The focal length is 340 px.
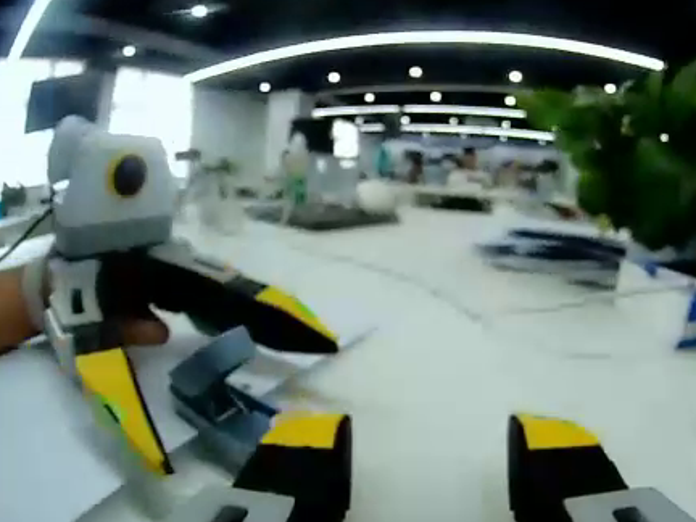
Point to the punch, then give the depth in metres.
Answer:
(224,393), 0.143 metres

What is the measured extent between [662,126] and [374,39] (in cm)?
430.2

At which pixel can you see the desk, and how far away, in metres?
(534, 353), 0.200 metres

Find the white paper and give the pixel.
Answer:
[10,442]

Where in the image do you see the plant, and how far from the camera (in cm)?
(662, 176), 18.8 cm

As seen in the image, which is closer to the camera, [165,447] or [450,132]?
[165,447]

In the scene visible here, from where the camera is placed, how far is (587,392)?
14.9 centimetres

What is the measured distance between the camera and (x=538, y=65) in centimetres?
387.1

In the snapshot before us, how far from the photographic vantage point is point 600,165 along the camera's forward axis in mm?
250

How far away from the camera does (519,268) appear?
1.299 ft

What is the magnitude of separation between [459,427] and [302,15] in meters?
4.366

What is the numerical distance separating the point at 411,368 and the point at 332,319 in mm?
89

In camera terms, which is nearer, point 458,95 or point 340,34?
point 340,34

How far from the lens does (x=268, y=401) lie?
0.167 metres

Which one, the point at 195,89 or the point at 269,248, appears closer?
the point at 269,248

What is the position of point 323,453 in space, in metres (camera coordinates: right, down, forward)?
(-0.009, 0.051, 0.082)

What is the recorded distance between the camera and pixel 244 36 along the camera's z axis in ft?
12.269

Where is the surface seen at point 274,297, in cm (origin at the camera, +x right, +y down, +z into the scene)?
(-3.8, 1.8, 17.1)

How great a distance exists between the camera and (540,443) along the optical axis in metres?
0.074

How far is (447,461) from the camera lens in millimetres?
122

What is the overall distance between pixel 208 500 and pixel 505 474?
0.368 ft
